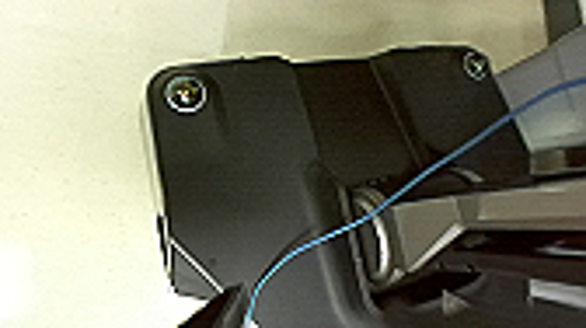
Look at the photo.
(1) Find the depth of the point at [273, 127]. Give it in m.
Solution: 0.462 metres
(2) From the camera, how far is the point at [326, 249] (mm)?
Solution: 409 millimetres
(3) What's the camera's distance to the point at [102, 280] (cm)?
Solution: 61.2 centimetres
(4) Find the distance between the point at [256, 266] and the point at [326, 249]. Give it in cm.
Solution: 9.1 centimetres
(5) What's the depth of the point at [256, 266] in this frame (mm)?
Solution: 398 millimetres
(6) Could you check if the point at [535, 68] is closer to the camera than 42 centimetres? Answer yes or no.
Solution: No
